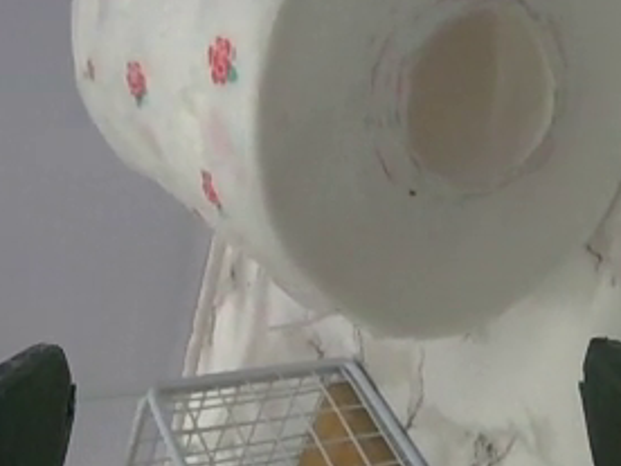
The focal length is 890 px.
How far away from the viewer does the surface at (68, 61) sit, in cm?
38.0 cm or so.
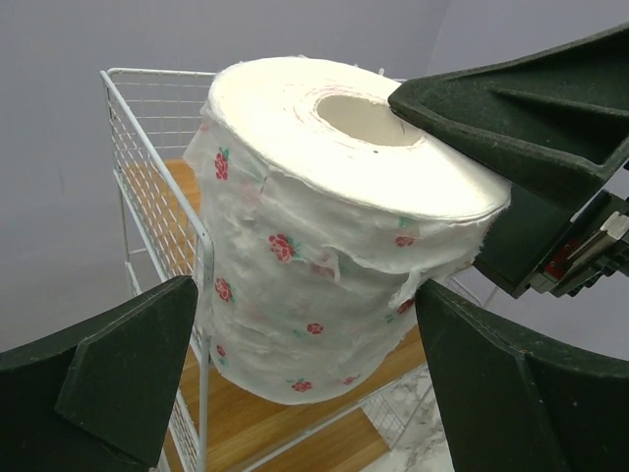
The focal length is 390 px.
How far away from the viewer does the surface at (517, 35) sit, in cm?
53.8 cm or so.
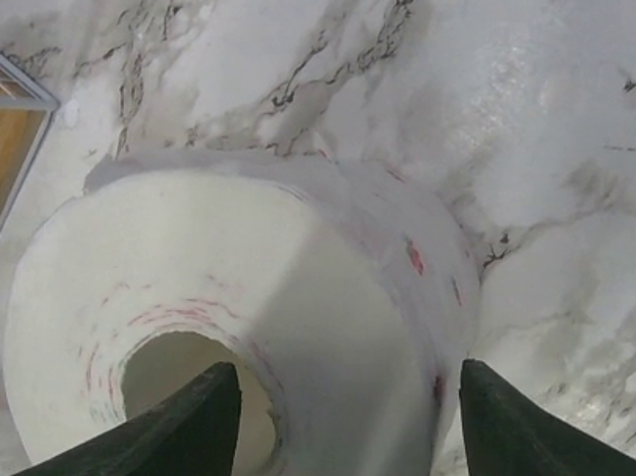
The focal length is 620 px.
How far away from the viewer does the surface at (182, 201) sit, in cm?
13.5 cm or so.
